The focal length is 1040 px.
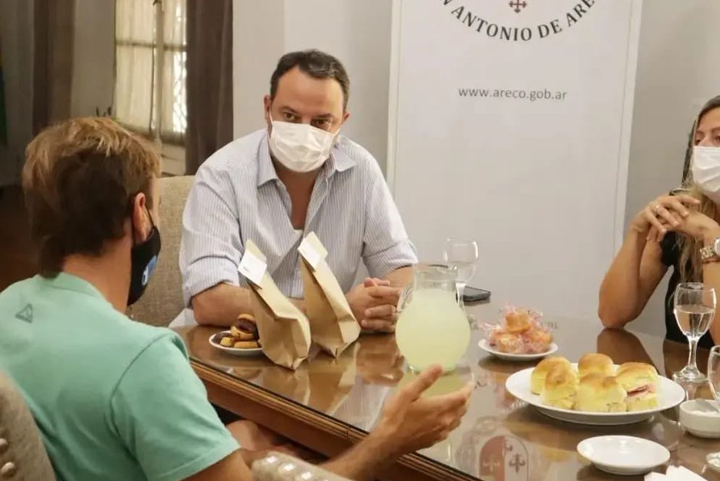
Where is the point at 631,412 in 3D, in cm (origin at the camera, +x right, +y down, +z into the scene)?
(40, 26, 153)

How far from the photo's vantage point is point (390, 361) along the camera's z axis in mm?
1895

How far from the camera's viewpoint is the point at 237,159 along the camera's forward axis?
247cm

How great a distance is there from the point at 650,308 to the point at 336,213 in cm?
147

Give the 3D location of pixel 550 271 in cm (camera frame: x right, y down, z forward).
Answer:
(60, 10, 325)

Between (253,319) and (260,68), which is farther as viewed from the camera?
(260,68)

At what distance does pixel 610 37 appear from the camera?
3.09 metres

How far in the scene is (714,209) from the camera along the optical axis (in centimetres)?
229

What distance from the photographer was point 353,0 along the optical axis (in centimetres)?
368

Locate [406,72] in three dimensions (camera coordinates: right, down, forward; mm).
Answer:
(149, -531, 3273)

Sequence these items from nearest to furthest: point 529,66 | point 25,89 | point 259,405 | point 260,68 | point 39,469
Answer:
point 39,469 → point 259,405 → point 529,66 → point 260,68 → point 25,89

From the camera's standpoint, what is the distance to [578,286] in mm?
3236

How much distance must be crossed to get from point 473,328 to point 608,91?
51.9 inches

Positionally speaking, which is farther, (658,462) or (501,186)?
(501,186)

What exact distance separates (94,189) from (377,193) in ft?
4.04

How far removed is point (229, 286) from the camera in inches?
86.7

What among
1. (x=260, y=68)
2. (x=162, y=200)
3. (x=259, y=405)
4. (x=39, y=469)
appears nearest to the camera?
(x=39, y=469)

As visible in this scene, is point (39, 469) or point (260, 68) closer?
point (39, 469)

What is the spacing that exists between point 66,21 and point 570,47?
13.9 feet

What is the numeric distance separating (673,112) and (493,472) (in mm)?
2373

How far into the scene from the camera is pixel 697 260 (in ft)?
7.20

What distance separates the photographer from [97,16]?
6.68 meters

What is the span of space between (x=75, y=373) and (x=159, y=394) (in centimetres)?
11
